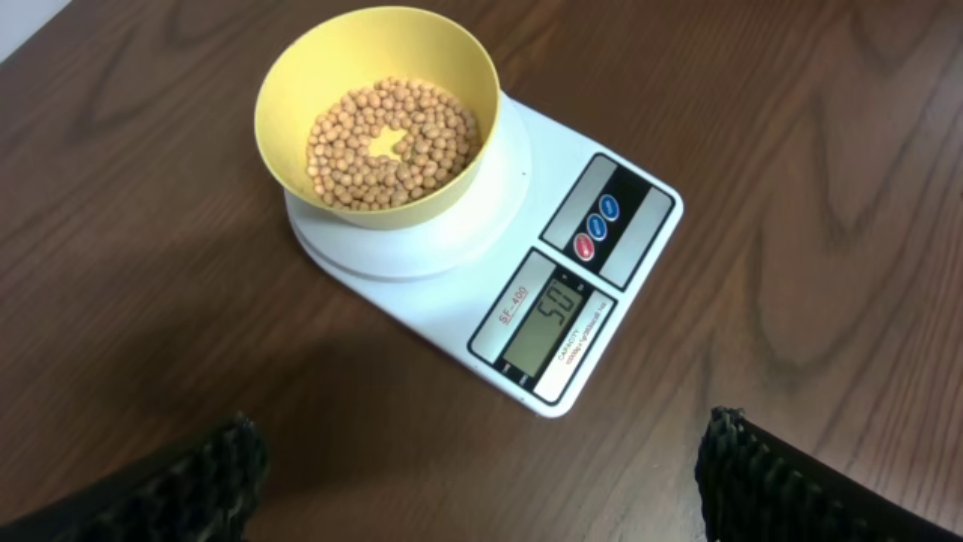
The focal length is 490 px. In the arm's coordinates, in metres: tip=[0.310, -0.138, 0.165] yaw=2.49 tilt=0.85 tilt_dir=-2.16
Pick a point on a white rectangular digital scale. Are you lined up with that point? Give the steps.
White rectangular digital scale: at (509, 279)
Going straight down, the gripper lands at: (502, 460)
Error right in the picture ≈ 0.004 m
Error up in the picture ≈ 0.091 m
Picture right, in the arm's axes = (cos(yaw), sin(yaw)) = (cos(2.49), sin(2.49)) = (-0.795, 0.606)
Picture up, in the arm's axes = (-sin(yaw), cos(yaw)) = (-0.606, -0.795)
Move = error right × picture right + error up × picture up = 0.004 × (-0.795, 0.606) + 0.091 × (-0.606, -0.795) = (-0.058, -0.070) m
Goal = tip + move = (0.310, -0.138) + (-0.058, -0.070) = (0.252, -0.208) m
Length of the move = √((-0.058)² + (-0.070)²) = 0.091 m
Lined up (within 0.02 m)? 0.091 ≥ 0.02, so no
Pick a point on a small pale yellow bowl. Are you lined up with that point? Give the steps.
Small pale yellow bowl: at (376, 44)
Going straight down, the gripper lands at: (502, 460)
Error right in the picture ≈ -0.066 m
Error up in the picture ≈ 0.209 m
Picture right, in the arm's axes = (cos(yaw), sin(yaw)) = (cos(2.49), sin(2.49)) = (-0.795, 0.606)
Picture up, in the arm's axes = (-sin(yaw), cos(yaw)) = (-0.606, -0.795)
Move = error right × picture right + error up × picture up = -0.066 × (-0.795, 0.606) + 0.209 × (-0.606, -0.795) = (-0.074, -0.206) m
Goal = tip + move = (0.310, -0.138) + (-0.074, -0.206) = (0.236, -0.344) m
Length of the move = √((-0.074)² + (-0.206)²) = 0.219 m
Lined up (within 0.02 m)? 0.219 ≥ 0.02, so no
